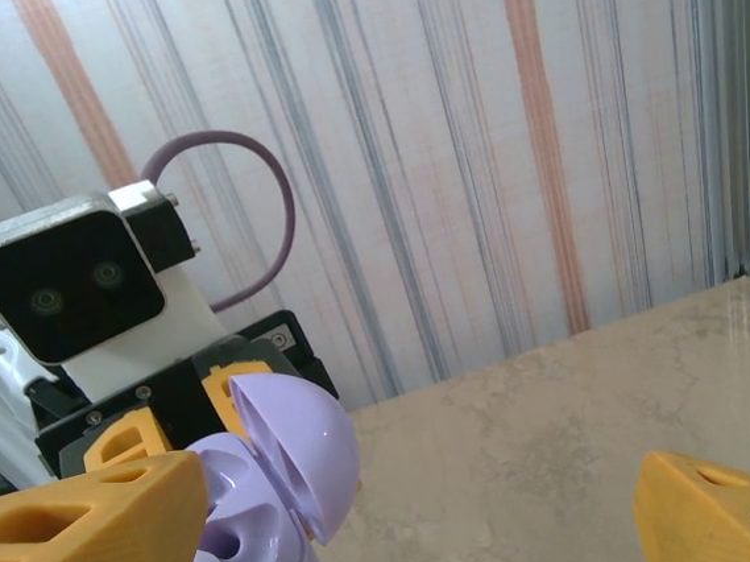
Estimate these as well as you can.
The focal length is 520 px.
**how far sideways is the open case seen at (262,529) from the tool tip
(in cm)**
It's 3.1 cm to the left.

